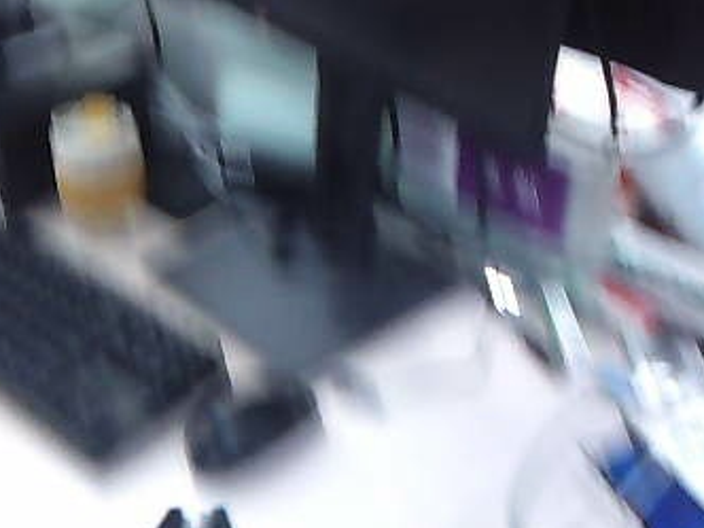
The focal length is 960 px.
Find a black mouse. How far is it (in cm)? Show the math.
Location: (232, 425)
Edges: (187, 450), (301, 384)
Size in the image = √((301 − 187)² + (450 − 384)²) = 132 px
Physical size ≈ 10.3 cm
Distance from the camera = focal length × physical size ÷ size in the image = 960 × 10.3 ÷ 132 = 74.9 cm
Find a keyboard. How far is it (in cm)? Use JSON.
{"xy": [75, 350], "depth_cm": 78.1}
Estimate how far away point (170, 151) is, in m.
1.120
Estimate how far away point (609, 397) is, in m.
0.775
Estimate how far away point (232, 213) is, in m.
0.999
